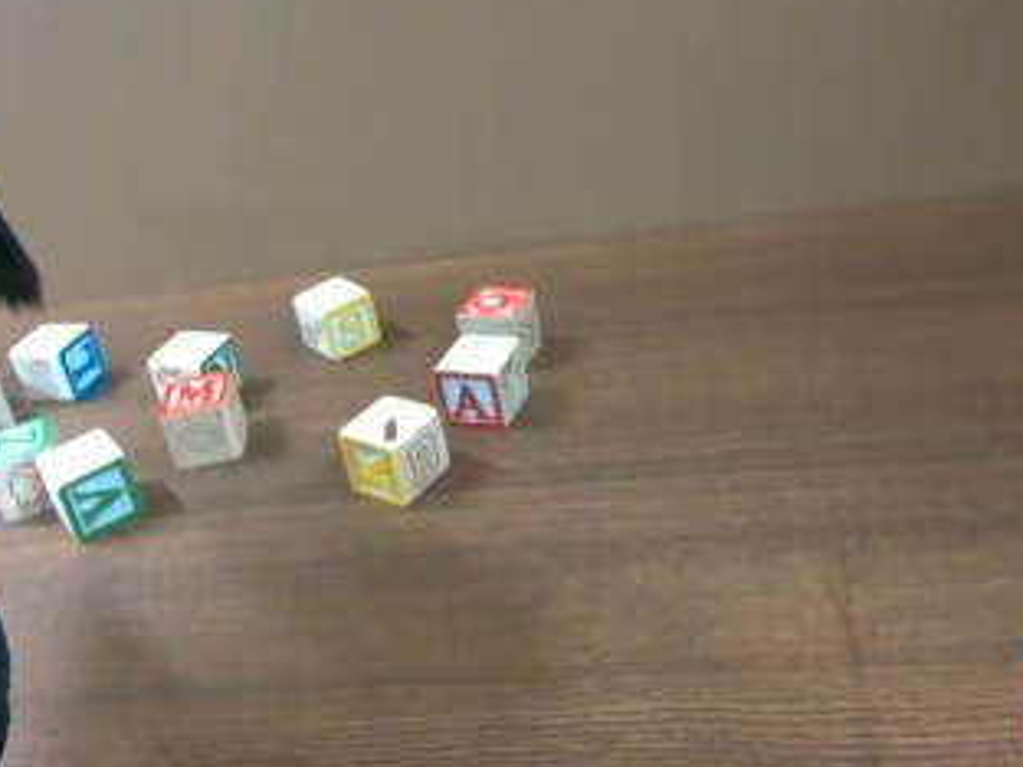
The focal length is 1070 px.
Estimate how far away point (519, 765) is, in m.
0.305
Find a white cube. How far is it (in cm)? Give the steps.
Location: (198, 398)
Edges: (193, 377), (213, 464)
Span in the image = √((213 - 193)² + (464 - 377)²) = 89 px
Real span ≈ 3.9 cm
Distance from the camera = focal length × real span / span in the image = 1070 × 3.9 / 89 = 46.9 cm
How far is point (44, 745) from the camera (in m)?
0.339
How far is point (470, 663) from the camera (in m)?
0.344
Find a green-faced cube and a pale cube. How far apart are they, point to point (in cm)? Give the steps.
Green-faced cube: pixel (90, 480), depth ≈ 43.0 cm
Pale cube: pixel (395, 450), depth ≈ 41.3 cm
Gap in the image plane ≈ 12.7 cm
Depth gap = 43.0 - 41.3 = 1.7 cm
Distance = √(gap in the image plane² + depth gap²) = √(12.7² + 1.7²) = 12.8 cm
